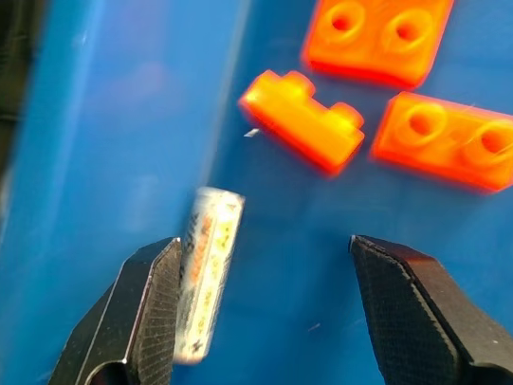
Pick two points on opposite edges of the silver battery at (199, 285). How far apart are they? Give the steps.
Physical size ≈ 5.2 cm
Edge pixels: (182, 363), (222, 189)
Size in the image = √((222 − 182)² + (363 − 189)²) = 179 px
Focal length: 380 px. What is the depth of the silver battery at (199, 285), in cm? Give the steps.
Depth = focal length × physical size ÷ size in the image = 380 × 5.2 ÷ 179 = 11.0 cm
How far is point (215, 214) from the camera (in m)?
0.109
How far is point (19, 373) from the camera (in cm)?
7.2
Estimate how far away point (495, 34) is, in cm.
10.0
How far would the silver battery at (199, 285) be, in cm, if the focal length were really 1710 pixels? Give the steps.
Depth = focal length × physical size ÷ size in the image = 1710 × 5.2 ÷ 179 = 49.7 cm
